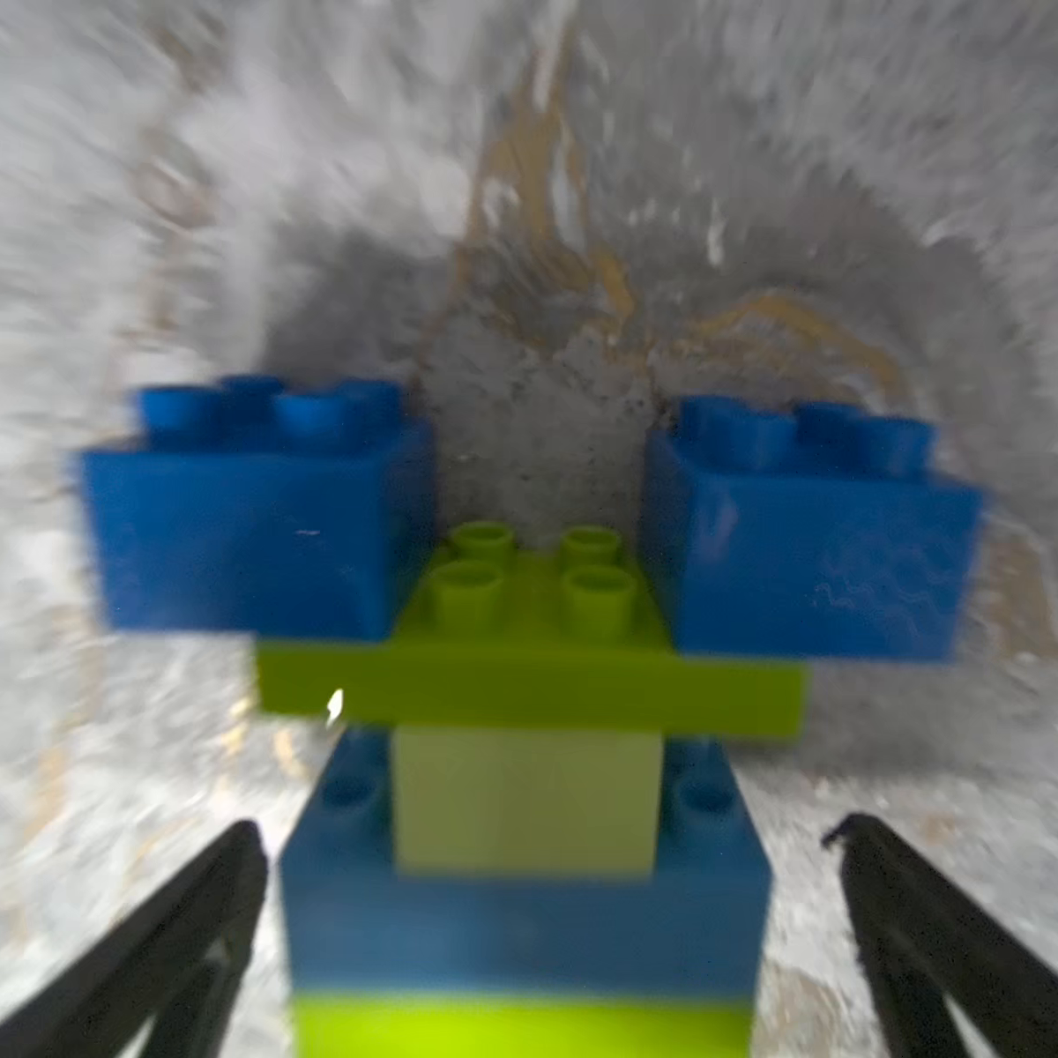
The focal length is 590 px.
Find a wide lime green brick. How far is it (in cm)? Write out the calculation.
Location: (344, 1026)
Edge pixels: (295, 1026), (752, 1026)
Size in pixels = 752 − 295 = 457 px
Actual size ≈ 5.9 cm
Depth = focal length × actual size ÷ size in pixels = 590 × 5.9 ÷ 457 = 7.6 cm
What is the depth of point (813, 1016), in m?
0.128
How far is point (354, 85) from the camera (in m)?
0.083
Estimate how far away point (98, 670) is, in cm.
10.3
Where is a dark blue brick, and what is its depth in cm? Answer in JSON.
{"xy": [262, 512], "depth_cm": 6.2}
